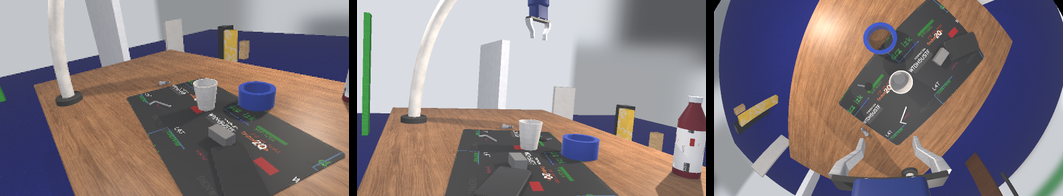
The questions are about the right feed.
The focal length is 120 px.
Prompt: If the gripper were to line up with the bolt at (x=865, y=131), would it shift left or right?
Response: Left

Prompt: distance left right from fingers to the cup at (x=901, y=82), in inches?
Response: 2.0 inches right

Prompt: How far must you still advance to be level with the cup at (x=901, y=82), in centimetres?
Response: About 30.3 centimetres

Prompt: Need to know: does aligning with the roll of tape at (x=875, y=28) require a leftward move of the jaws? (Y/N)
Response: Y

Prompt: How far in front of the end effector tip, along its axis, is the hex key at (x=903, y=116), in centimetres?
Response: About 29.3 centimetres

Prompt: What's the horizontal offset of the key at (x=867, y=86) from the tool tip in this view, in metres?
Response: 0.066 metres left

